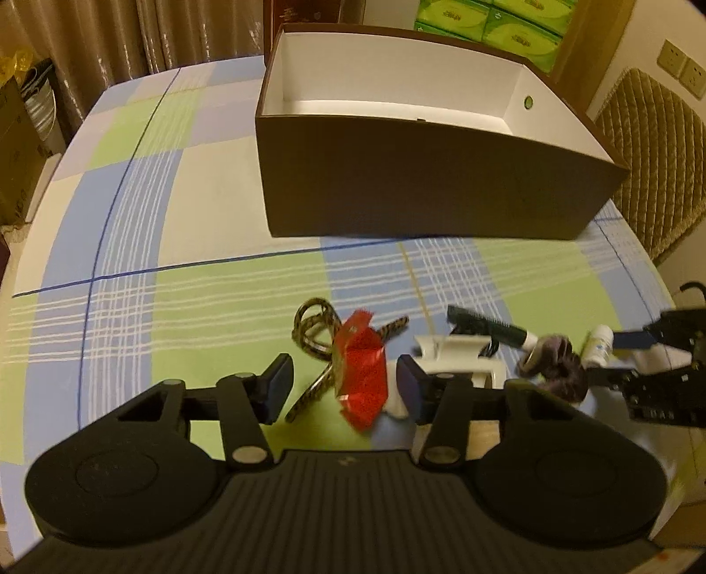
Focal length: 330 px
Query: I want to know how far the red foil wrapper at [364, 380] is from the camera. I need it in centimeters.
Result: about 17.5cm
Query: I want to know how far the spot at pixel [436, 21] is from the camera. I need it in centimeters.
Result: about 44.7cm
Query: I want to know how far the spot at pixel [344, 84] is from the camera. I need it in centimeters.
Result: about 38.3cm
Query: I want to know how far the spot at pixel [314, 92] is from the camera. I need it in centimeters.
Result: about 39.1cm
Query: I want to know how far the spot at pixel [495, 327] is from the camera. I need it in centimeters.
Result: about 23.8cm
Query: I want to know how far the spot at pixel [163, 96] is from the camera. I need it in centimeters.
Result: about 40.2cm
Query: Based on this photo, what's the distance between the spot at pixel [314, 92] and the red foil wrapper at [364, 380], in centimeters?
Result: about 38.1cm
